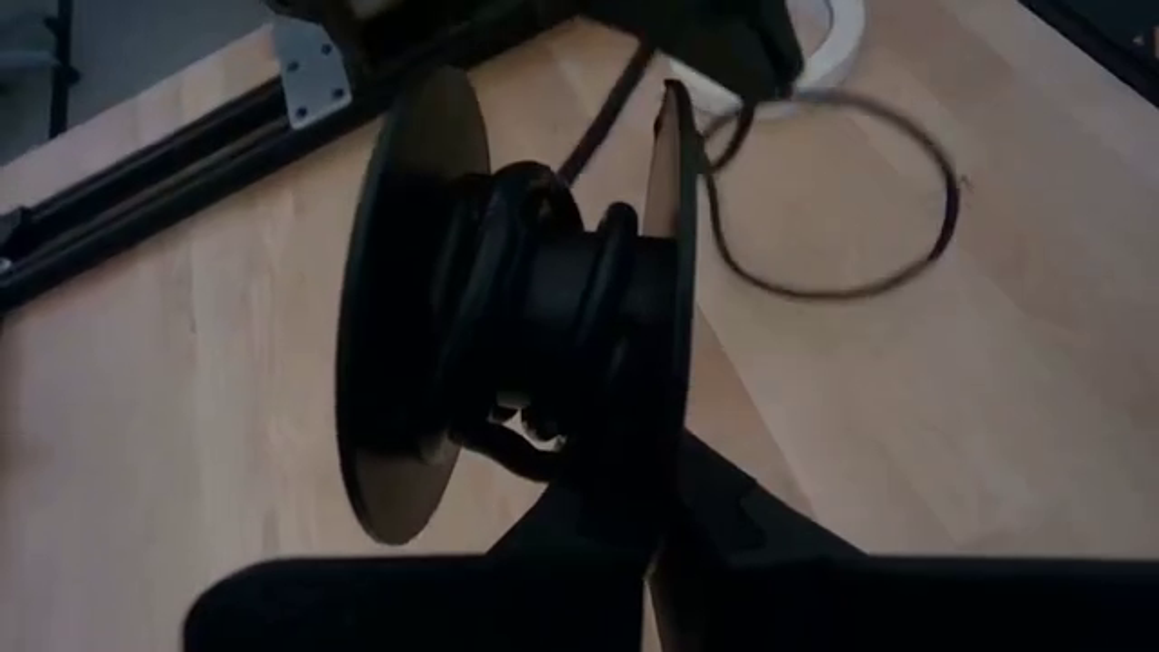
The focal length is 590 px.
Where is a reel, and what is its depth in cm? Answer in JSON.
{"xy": [517, 317], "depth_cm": 9.4}
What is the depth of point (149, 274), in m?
0.43
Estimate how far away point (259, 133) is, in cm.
44.7
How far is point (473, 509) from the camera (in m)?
0.30
